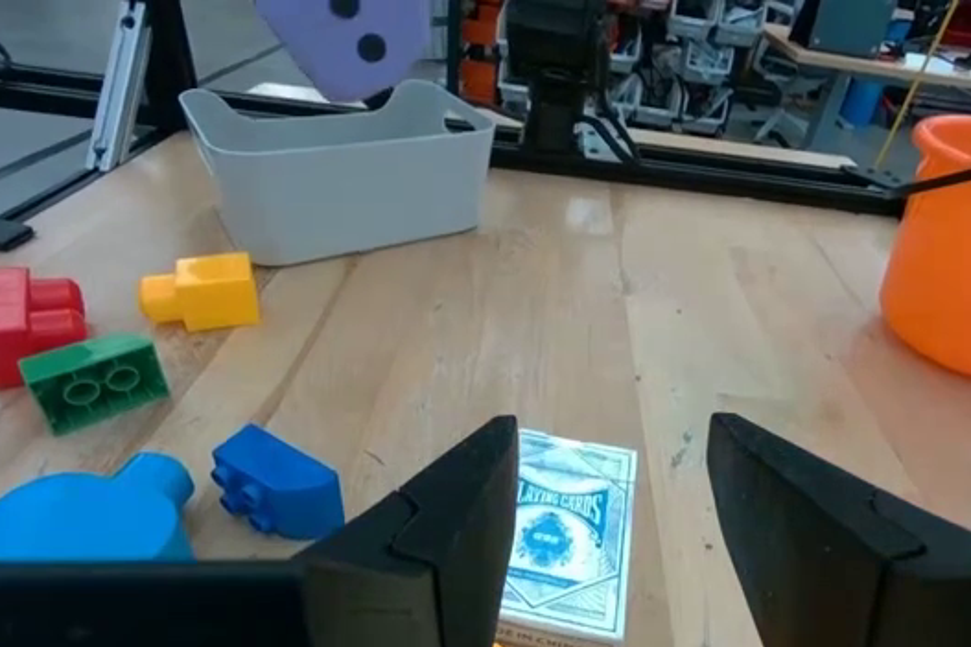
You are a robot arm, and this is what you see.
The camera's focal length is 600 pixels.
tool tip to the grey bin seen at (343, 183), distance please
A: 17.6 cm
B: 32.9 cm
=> B
